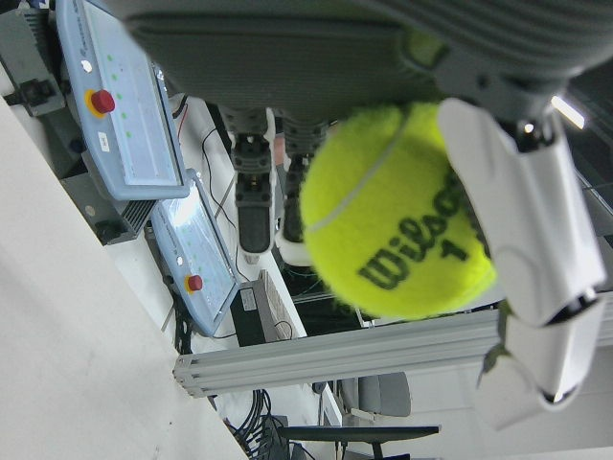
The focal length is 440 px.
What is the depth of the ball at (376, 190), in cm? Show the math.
Real size ≈ 5.1 cm
Edge pixels: (351, 116), (421, 318)
Size in the image = √((421 − 351)² + (318 − 116)²) = 214 px
Distance = focal length × real size / size in the image = 440 × 5.1 / 214 = 10.5 cm
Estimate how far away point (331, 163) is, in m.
0.10
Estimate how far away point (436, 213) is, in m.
0.10
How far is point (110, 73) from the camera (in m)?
0.57
